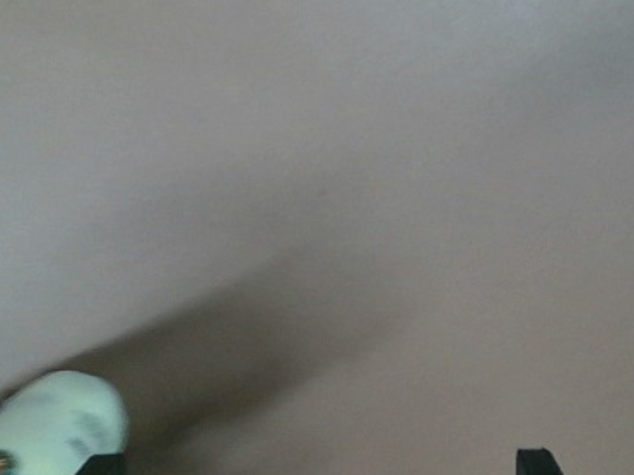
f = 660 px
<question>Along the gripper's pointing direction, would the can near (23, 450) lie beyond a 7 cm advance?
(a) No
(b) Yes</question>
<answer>(b) Yes</answer>
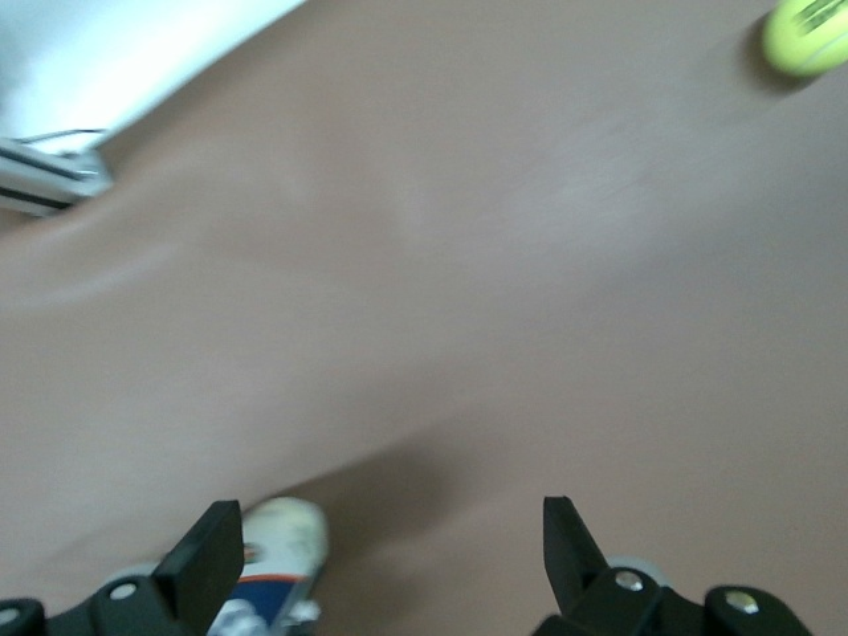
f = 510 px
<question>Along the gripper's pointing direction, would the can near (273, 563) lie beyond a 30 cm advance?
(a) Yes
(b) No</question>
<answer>(b) No</answer>
